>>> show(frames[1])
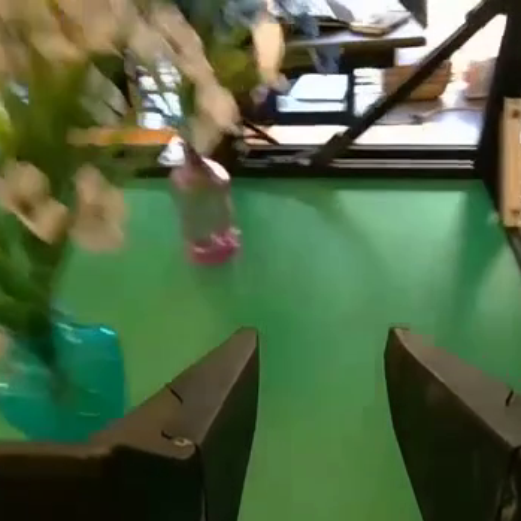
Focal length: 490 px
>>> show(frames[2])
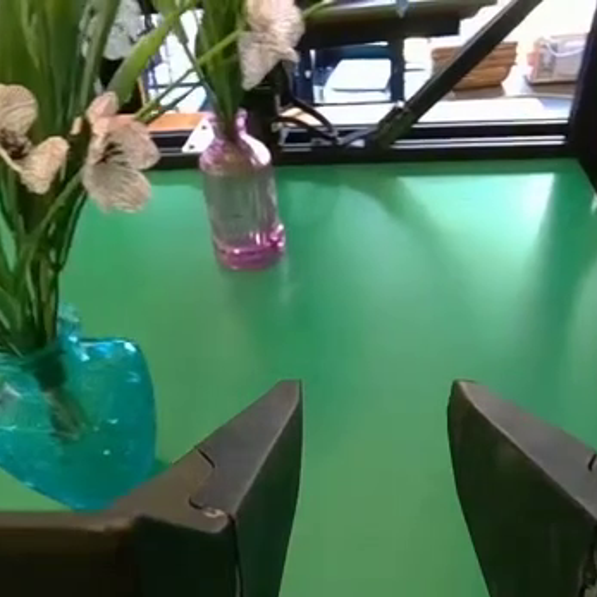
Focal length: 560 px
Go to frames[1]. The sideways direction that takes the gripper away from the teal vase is right.
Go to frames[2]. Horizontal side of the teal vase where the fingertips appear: right
